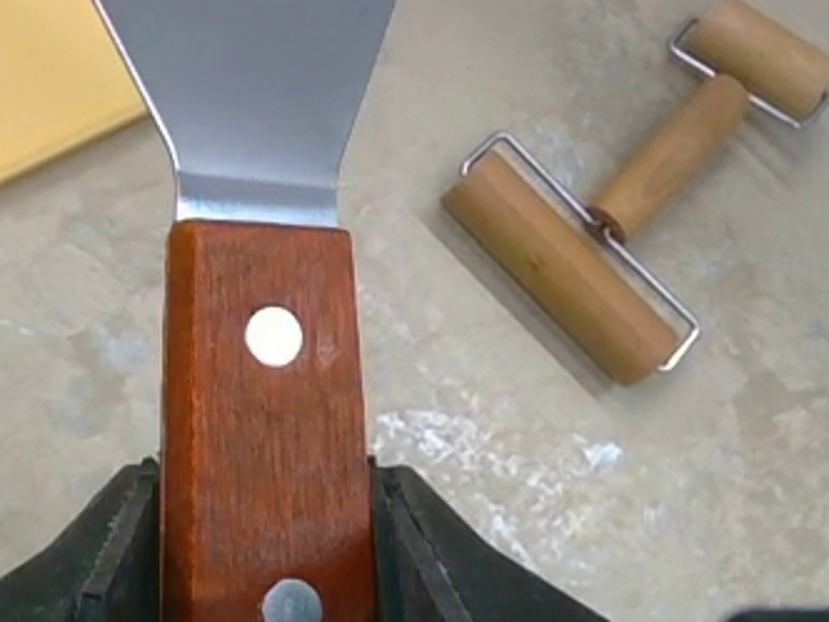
In this image, the depth of the wooden roller at pixel (550, 256) is roughly 16.5 in.
The wooden roller at pixel (550, 256) has a width of 1.2 in.
In the real world, the longest dimension of the wooden roller at pixel (550, 256) is about 4.1 in.
